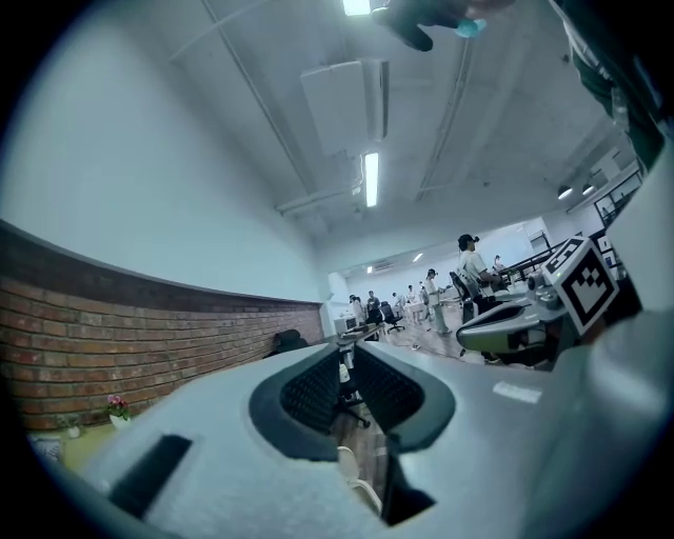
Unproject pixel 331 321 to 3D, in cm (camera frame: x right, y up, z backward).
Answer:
(-22.7, -127.4, -350.4)

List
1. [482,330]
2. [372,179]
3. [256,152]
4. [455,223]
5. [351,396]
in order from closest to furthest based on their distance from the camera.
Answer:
[482,330] → [351,396] → [256,152] → [372,179] → [455,223]

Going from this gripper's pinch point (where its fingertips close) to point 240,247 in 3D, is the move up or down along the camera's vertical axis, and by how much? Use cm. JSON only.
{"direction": "up", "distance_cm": 21.8}

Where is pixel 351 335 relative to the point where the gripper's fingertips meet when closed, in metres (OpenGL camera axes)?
(0.132, -0.915, -1.993)

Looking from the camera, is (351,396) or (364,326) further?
(364,326)

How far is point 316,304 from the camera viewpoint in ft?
11.221

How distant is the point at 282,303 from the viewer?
2.057 meters

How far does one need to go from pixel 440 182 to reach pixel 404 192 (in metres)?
0.980

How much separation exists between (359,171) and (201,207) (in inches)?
72.48

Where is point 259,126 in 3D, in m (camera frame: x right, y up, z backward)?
(-0.904, 1.548, -1.299)

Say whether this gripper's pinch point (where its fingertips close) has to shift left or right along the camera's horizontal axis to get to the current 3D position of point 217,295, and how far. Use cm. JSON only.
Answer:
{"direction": "left", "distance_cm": 97.3}

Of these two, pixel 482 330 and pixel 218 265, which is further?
pixel 218 265

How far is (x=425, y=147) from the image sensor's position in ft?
7.210

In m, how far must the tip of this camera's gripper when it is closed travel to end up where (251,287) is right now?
1.462

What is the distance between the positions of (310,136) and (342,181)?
3.451ft

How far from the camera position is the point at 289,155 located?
5.719 ft

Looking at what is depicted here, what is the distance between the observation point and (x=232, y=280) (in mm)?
1100

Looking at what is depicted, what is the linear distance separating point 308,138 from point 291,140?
0.230m

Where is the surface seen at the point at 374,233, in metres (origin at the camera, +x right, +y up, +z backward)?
(0.810, 0.806, -3.772)

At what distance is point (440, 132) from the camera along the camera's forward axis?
1847 mm

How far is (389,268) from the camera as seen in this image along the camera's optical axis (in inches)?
215.07

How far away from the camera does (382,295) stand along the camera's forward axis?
5.378 metres

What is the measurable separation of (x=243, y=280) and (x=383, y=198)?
338.0 cm

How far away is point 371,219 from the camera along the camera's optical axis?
151.24 inches

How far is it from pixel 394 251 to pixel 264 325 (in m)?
3.098

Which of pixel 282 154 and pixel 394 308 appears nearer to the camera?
pixel 282 154

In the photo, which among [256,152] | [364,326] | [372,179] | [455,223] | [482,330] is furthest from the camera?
[455,223]
